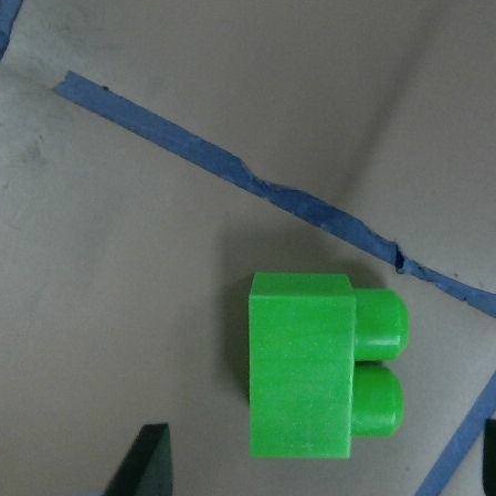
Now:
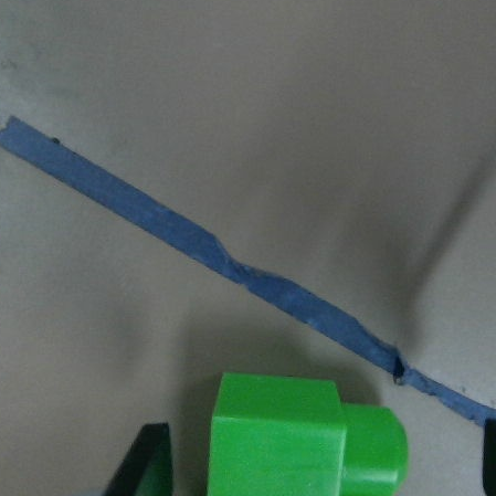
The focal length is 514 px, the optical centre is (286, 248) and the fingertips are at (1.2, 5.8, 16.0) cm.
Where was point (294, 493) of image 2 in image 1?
[317, 353]
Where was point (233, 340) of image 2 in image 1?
[261, 245]
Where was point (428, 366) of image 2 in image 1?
[424, 256]
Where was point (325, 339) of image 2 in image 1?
[336, 240]
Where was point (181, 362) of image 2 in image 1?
[220, 266]
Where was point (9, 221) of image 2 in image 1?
[73, 158]
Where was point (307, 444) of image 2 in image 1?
[325, 315]
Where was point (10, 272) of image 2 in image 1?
[77, 200]
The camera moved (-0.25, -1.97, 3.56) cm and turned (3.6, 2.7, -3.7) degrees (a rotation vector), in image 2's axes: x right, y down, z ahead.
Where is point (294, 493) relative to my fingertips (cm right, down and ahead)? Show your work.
In image 1: (317, 353)
Lens distortion: small
Corrected for the turn = (317, 353) rotated by (-3.6, -2.7, 3.7) degrees = (285, 388)
Shift in y = 388 − 493 = -105 px
Pixels from centre = 388 − 248 = 140 px
Depth = (focal length × move down − pixels from centre × move ahead) ÷ shift = (514 × (-1.97) − 140 × 3.56) ÷ (-105) = (-1012.58 − 498.4) ÷ (-105) = -1510.98 ÷ (-105) = 14.4 cm
Right of the camera = (x − centre x) × depth ÷ focal length = (294 − 286) × 14.4 ÷ 514 = 0.2 cm
Down from the camera = (y − centre y) × depth ÷ focal length = (493 − 248) × 14.4 ÷ 514 = 6.9 cm
Offset = (right, down, depth) − fingertips = (0.2, 6.9, 14.4) − (1.2, 5.8, 16.0) = (-1.0, 1.1, -1.6) cm
If I closed now, would that point be between the fingertips? yes
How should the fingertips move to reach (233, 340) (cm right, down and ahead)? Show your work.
In image 1: (261, 245)
Lens distortion: small
Corrected for the turn = (261, 245) rotated by (-3.6, -2.7, 3.7) degrees = (236, 275)
Shift in y = 275 − 340 = -65 px
Pixels from centre = 275 − 248 = 27 px
Depth = (focal length × move down − pixels from centre × move ahead) ÷ shift = (514 × (-1.97) − 27 × 3.56) ÷ (-65) = (-1012.58 − 96.12) ÷ (-65) = -1108.7 ÷ (-65) = 17.1 cm
Right of the camera = (x − centre x) × depth ÷ focal length = (233 − 286) × 17.1 ÷ 514 = -1.8 cm
Down from the camera = (y − centre y) × depth ÷ focal length = (340 − 248) × 17.1 ÷ 514 = 3.1 cm
Offset = (right, down, depth) − fingertips = (-1.8, 3.1, 17.1) − (1.2, 5.8, 16.0) = (-3.0, -2.7, 1.1) cm
If I closed now, would that point be between the fingertips? no
